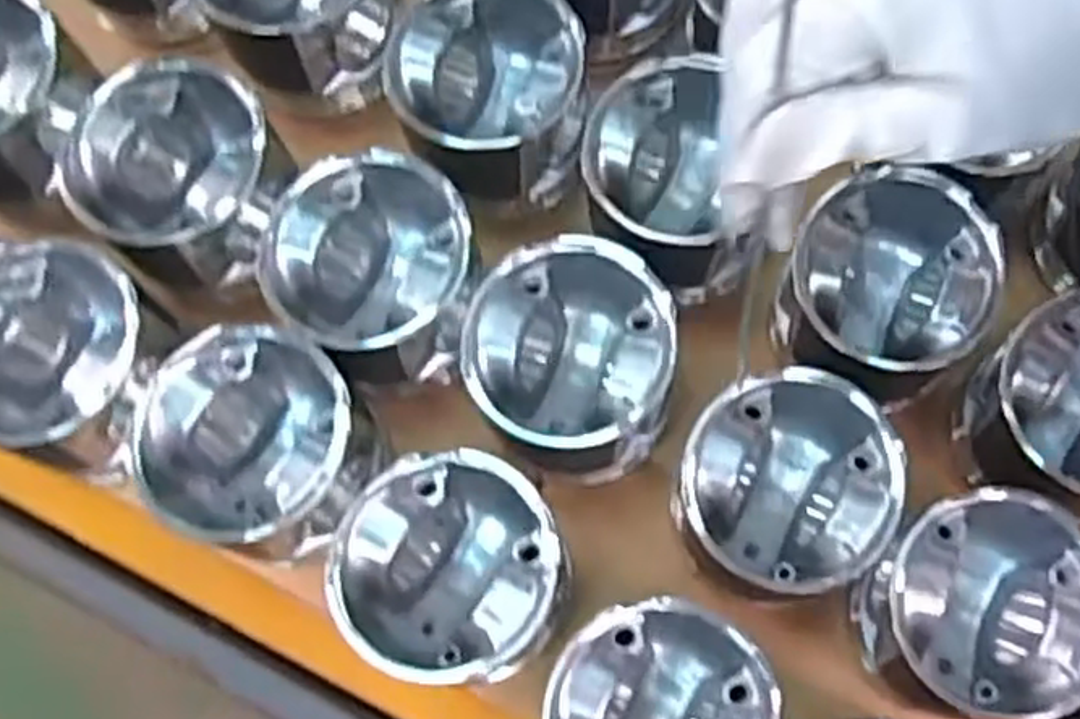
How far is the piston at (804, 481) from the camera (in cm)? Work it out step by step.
Opposite edges: (676, 481), (907, 481)
True span ≈ 10.4 cm
Span in pixels = 907 - 676 = 231 px
Focal length ≈ 1070 px
Distance from the camera = focal length · true span / span in pixels = 1070 · 10.4 / 231 = 48.2 cm
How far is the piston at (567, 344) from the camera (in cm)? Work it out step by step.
Opposite edges: (574, 233), (574, 480)
True span ≈ 11.2 cm
Span in pixels = 480 - 233 = 247 px
Distance from the camera = focal length · true span / span in pixels = 1070 · 11.2 / 247 = 48.5 cm
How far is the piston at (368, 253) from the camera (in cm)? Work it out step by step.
Opposite edges: (369, 148), (369, 385)
True span ≈ 10.8 cm
Span in pixels = 385 - 148 = 237 px
Distance from the camera = focal length · true span / span in pixels = 1070 · 10.8 / 237 = 48.8 cm
